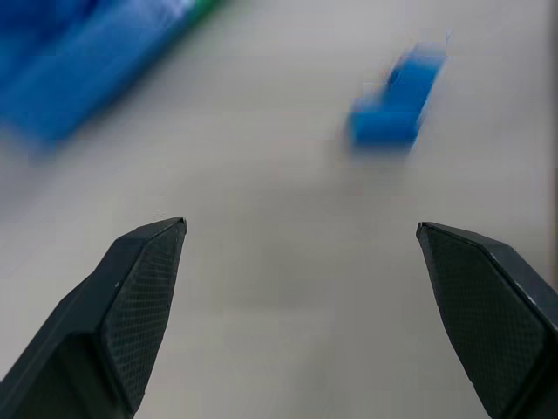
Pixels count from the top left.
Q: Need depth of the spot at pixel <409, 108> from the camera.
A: 167 millimeters
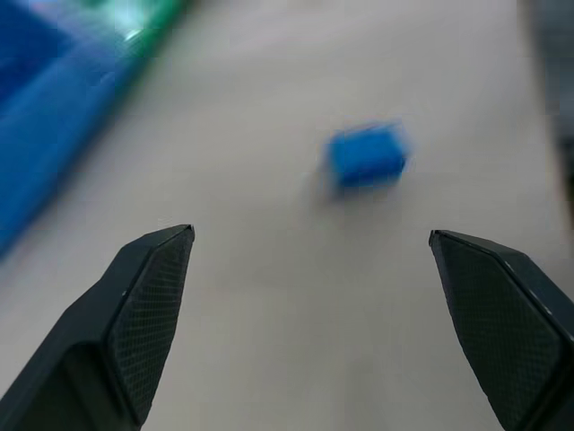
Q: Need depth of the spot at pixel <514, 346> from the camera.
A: 65 millimeters
